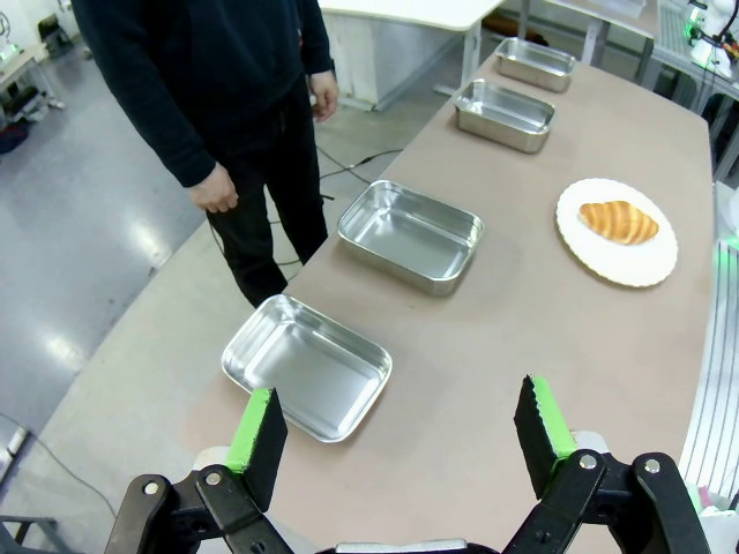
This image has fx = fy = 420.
- Determine the distance from point (34,376) to point (40,459).
1. 0.42 m 2. 0.30 m 3. 0.21 m
- 1
- If I'm looking through this camera, how far away is point (42,163)?
1. 2.43 m 2. 3.53 m
- 1
- Tell me whether point (143,102) is closer to the camera than point (46,195).
1. No 2. Yes
- 2
- Give me the difference in range between point (158,199) and point (40,459), the first being farther.
1. 1.06 m 2. 0.75 m
- 2
- distance camera point (270,447)
1. 0.12 m 2. 0.04 m 3. 0.06 m
- 1
- Give the 3D distance separating point (143,102) and point (270,447).
1. 2.51 m 2. 1.00 m 3. 1.58 m 4. 0.63 m
- 4
